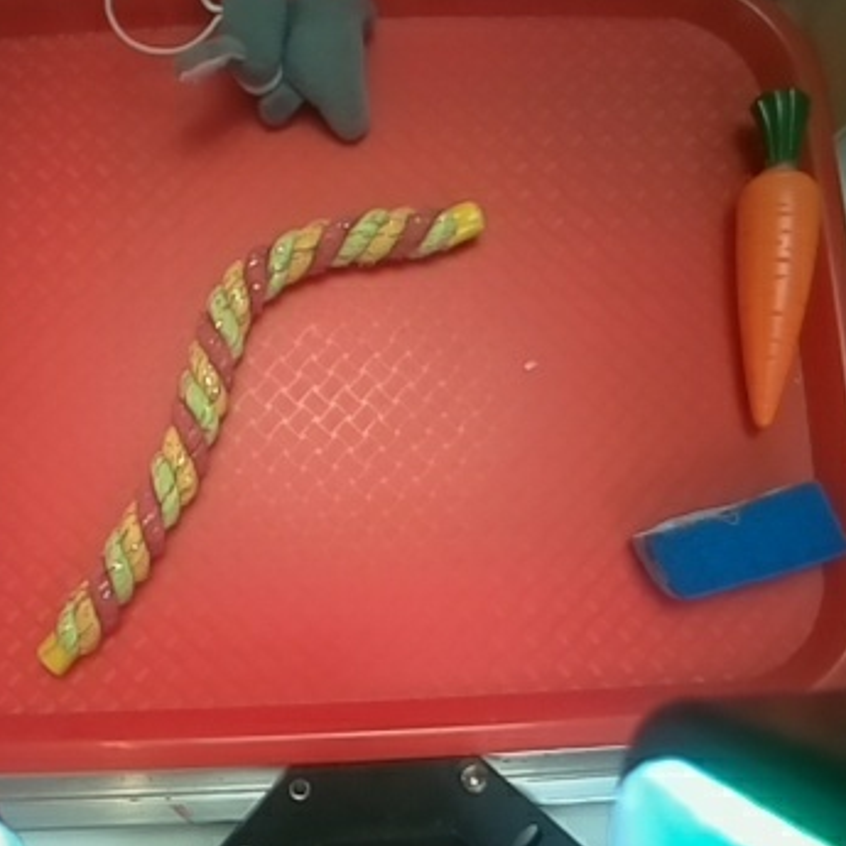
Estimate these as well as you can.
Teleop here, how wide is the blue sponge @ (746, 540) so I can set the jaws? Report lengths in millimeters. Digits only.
28
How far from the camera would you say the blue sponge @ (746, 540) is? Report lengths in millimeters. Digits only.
277
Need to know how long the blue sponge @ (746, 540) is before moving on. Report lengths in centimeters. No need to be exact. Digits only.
7
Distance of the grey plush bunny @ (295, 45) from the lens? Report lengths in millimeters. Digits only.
285
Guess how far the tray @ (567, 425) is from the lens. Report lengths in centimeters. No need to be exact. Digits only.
30
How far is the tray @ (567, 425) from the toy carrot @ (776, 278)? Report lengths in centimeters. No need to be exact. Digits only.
9
